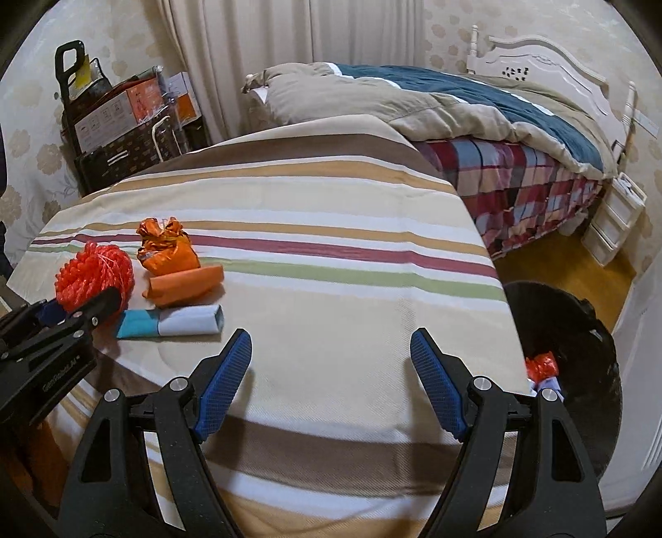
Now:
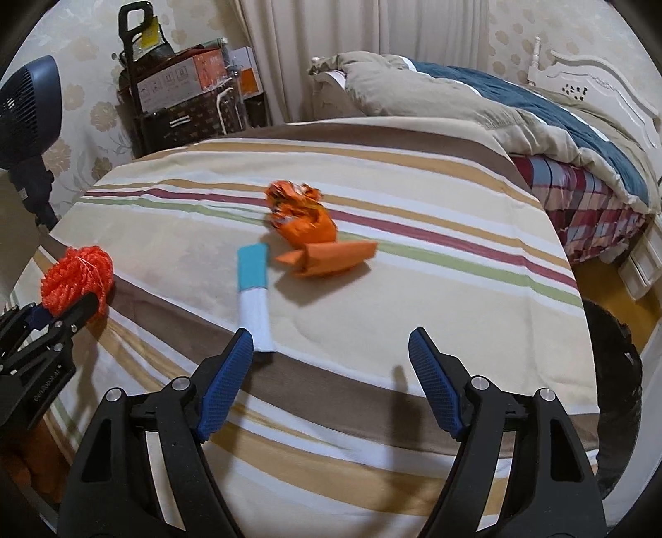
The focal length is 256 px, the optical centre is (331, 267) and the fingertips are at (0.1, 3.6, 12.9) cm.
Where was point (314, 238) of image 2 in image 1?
[170, 269]
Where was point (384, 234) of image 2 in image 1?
[247, 254]
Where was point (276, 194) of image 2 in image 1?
[142, 233]
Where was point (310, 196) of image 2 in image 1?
[171, 229]
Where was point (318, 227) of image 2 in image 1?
[173, 258]
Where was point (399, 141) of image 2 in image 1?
[288, 151]
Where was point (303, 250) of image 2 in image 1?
[150, 285]
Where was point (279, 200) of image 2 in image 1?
[145, 238]
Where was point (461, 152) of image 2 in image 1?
[352, 149]
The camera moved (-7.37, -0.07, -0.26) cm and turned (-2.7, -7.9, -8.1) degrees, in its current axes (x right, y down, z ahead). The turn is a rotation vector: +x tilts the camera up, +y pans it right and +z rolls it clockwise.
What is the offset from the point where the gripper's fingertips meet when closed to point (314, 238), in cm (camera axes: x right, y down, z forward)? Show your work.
In image 1: (170, 269)
Lens distortion: too large to triangulate
Estimated depth ~ 16.6 cm
Right of the camera = (x - centre x) * depth / focal length = (314 - 331) * 16.6 / 256 = -1.1 cm
Down from the camera = (y - centre y) * depth / focal length = (238 - 267) * 16.6 / 256 = -1.9 cm
From the fingertips = (right, down, depth) - fingertips = (-1.1, -1.9, 16.6) - (0.1, 3.6, 12.9) = (-1.2, -5.5, 3.7) cm
Between the fingers? no
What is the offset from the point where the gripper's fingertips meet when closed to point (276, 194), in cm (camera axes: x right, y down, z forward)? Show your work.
In image 1: (142, 233)
Lens distortion: too large to triangulate
Estimated depth ~ 17.0 cm
Right of the camera ~ -3.8 cm
Down from the camera ~ -5.0 cm
From the fingertips = (right, down, depth) - fingertips = (-3.8, -5.0, 17.0) - (0.1, 3.6, 12.9) = (-3.9, -8.6, 4.1) cm
Between the fingers? no
